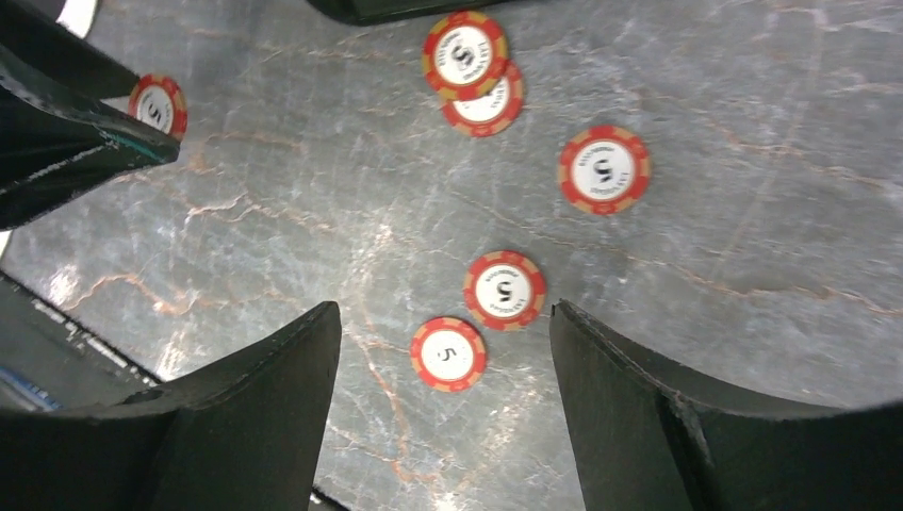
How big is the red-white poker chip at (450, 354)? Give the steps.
Real size ≈ 4.0 cm
Opposite edges: (410, 354), (486, 354)
Size in the image = 486 − 410 = 76 px
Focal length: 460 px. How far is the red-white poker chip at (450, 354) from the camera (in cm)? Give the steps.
Distance = focal length × real size / size in the image = 460 × 4.0 / 76 = 24.2 cm
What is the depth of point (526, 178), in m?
0.218
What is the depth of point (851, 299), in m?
0.193
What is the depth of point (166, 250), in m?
0.273
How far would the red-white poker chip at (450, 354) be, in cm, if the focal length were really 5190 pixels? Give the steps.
Distance = focal length × real size / size in the image = 5190 × 4.0 / 76 = 273.2 cm
